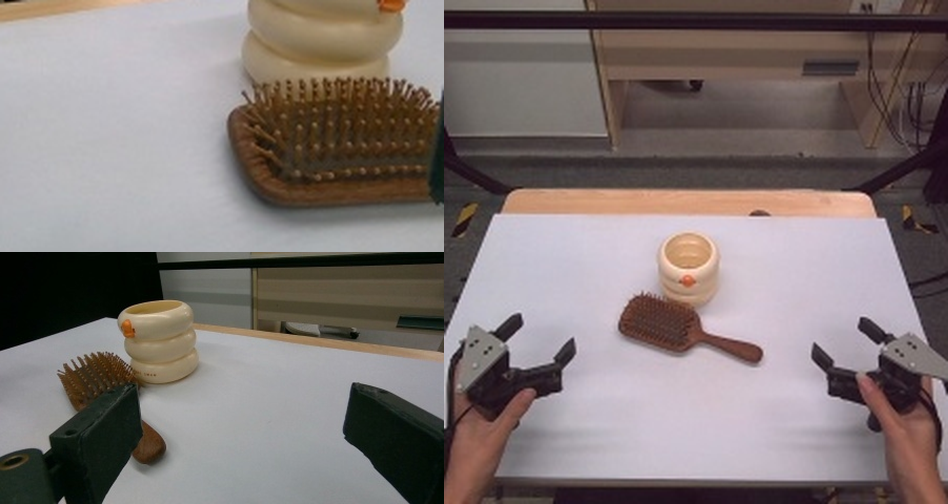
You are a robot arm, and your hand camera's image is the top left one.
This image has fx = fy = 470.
The spot at pixel (61,220) is how far from the spot at pixel (421,42), in cm?

35.0 centimeters

The brush at (337,141) further away than the spot at pixel (251,89)? Write 1 for yes and 0 for no.

0

Which is further off, the spot at pixel (270,35) or the spot at pixel (421,42)?

The spot at pixel (421,42)

At what distance from the camera does the spot at pixel (5,162) appear, in cm?

24.8 centimeters

Compute the depth of the spot at pixel (358,242) in camera coordinates. (in cm)

23.7 centimeters

How far is the spot at pixel (61,220) from me, looking through this camera, in cm?

22.3 centimeters

how far the spot at pixel (5,162) from the brush at (337,141)
(in cm)

17.9 centimeters

What depth does the camera see the spot at pixel (18,214) at, in cm?

22.2 centimeters

